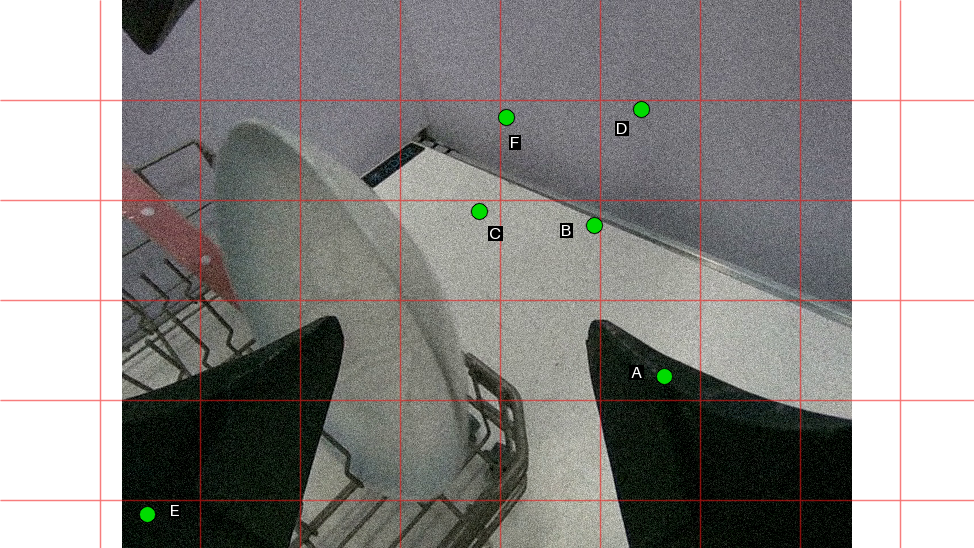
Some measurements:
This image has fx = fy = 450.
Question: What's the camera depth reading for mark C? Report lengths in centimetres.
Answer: approx. 57.3 centimetres

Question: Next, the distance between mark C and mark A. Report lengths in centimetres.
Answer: approx. 49.4 centimetres

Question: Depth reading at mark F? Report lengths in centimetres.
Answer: approx. 59.1 centimetres

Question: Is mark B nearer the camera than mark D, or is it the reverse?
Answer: mark D

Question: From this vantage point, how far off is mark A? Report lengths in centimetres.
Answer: approx. 9.2 centimetres

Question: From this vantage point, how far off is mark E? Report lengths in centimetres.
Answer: approx. 6.7 centimetres

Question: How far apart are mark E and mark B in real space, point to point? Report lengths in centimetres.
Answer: approx. 51.3 centimetres

